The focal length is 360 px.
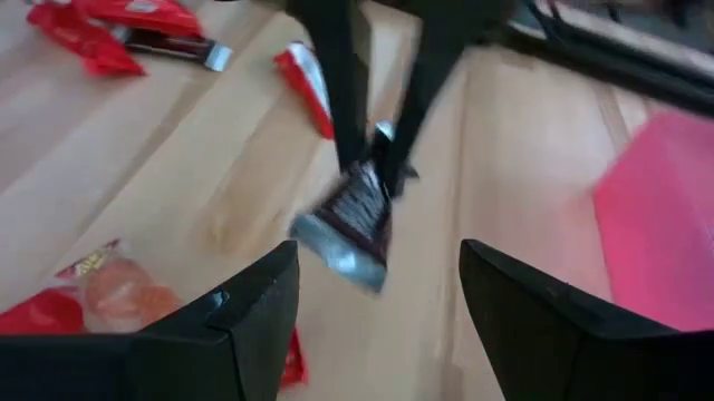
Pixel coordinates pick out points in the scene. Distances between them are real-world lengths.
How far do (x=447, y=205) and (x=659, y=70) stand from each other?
36.9 cm

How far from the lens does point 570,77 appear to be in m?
0.387

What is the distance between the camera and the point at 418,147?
0.873 ft

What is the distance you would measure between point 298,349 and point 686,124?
280mm

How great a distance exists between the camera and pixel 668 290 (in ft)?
0.605

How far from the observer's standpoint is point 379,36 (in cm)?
35.0

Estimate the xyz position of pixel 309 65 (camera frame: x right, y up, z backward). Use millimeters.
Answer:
(-34, 100, -270)

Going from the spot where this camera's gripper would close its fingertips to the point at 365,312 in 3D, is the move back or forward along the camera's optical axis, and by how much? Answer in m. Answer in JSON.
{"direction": "forward", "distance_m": 0.074}

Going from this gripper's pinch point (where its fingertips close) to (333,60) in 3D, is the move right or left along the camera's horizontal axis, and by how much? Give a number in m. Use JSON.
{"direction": "left", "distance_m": 0.018}

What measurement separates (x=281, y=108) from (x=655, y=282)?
0.819ft

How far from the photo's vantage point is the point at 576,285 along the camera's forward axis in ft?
0.730

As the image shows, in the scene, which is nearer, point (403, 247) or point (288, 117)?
point (403, 247)

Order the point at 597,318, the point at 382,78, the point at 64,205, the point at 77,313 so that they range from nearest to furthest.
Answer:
the point at 597,318 < the point at 77,313 < the point at 64,205 < the point at 382,78

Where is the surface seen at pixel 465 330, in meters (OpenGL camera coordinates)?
(0.058, -0.069, -0.189)

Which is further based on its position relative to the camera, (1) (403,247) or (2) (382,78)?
(2) (382,78)

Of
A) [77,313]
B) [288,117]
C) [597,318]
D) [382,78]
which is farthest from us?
[382,78]

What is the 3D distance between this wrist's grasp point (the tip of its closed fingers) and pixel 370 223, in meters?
0.014

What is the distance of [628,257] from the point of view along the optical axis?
0.720ft

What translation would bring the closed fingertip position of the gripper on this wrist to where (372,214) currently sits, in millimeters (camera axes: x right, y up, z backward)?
(-5, 14, -9)

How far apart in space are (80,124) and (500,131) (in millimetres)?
296

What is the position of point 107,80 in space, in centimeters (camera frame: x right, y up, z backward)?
(-16.3, 7.8, -23.7)

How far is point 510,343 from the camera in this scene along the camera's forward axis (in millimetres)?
80

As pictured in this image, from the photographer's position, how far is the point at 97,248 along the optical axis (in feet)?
0.564

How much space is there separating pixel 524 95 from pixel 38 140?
1.221 feet

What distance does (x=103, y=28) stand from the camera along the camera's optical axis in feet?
0.801

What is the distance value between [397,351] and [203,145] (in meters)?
0.163
